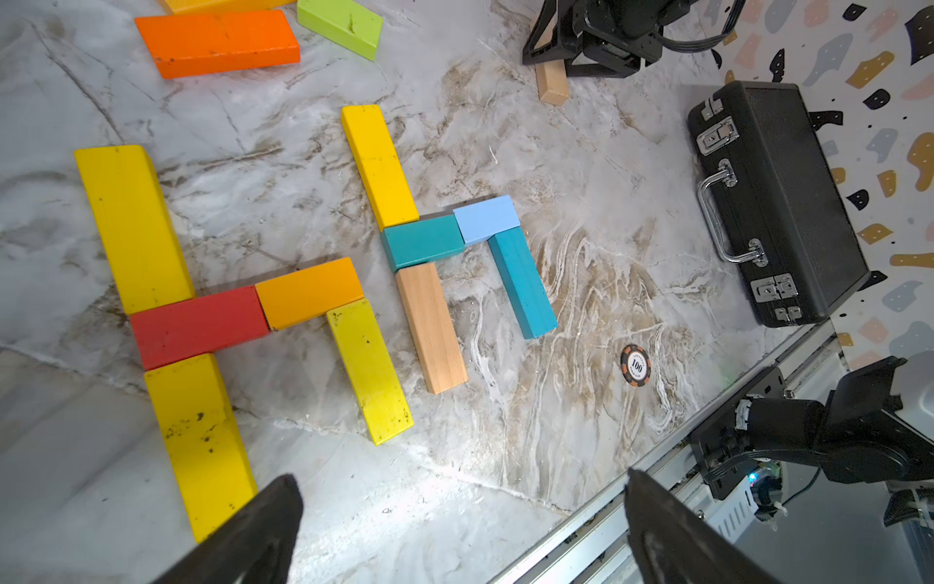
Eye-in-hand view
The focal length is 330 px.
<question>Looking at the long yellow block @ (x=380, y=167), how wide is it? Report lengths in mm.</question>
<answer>about 32 mm</answer>
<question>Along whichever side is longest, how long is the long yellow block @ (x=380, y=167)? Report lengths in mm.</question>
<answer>about 91 mm</answer>
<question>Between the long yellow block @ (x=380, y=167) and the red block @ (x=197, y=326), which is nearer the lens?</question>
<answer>the red block</answer>
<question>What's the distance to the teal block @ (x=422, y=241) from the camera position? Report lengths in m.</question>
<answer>about 0.250 m</answer>
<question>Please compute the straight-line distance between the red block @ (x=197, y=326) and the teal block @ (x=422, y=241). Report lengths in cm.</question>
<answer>about 14.7 cm</answer>
